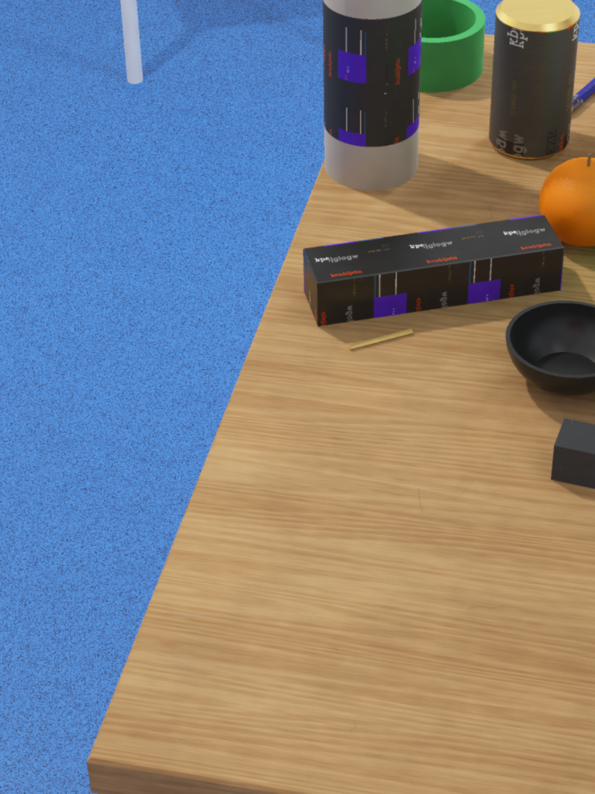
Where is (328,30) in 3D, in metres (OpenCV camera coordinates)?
(0.024, -0.279, 1.370)

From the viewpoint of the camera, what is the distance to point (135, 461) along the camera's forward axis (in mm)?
2420

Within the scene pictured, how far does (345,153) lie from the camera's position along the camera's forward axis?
1.422m

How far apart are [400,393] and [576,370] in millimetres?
123

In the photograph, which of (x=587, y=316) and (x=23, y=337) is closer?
(x=587, y=316)

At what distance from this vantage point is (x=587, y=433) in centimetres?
115.1

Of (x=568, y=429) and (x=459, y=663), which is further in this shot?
(x=568, y=429)

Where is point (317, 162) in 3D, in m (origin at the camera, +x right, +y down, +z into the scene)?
(0.033, -0.392, 3.008)

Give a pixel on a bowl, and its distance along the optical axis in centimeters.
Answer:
(555,346), 126.0 centimeters

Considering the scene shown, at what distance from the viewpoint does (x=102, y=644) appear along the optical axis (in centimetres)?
215.9

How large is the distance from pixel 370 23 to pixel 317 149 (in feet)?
5.587

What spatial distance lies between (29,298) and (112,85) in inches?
25.84

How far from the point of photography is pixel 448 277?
1293mm

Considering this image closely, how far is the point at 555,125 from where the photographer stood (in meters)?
1.446

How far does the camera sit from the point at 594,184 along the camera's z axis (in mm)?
1326

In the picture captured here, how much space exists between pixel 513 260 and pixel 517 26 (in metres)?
0.213

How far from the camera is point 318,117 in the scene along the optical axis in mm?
3123
